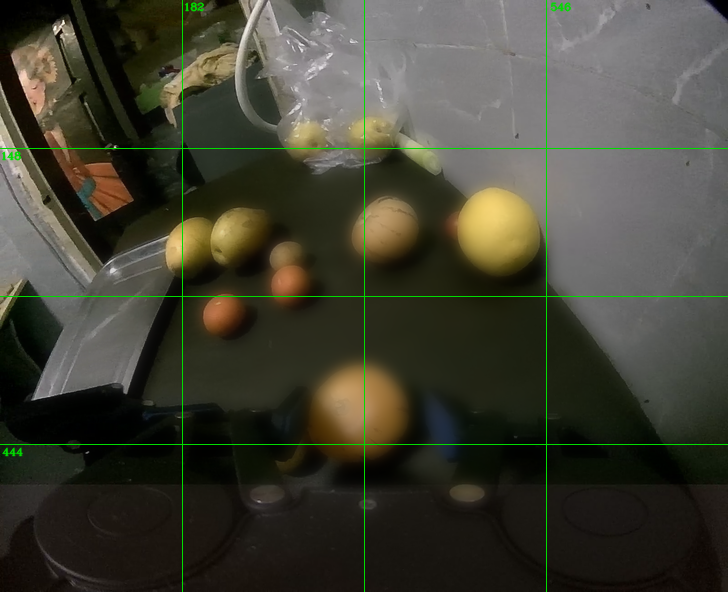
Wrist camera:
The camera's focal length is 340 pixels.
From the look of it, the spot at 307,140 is 39.4 centimeters from the camera.
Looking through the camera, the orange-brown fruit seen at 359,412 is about 14.2 centimeters away.
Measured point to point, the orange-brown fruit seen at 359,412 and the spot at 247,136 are 117.2 centimeters apart.
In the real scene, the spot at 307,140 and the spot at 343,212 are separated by 15.2 centimeters, point to point.
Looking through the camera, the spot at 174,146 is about 136.6 centimeters away.
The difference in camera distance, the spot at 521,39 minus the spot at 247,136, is -88.8 centimeters.
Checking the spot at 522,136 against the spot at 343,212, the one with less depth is the spot at 522,136.
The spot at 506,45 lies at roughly 14.3 centimeters from the camera.
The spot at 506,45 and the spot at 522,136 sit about 6.2 centimeters from each other.
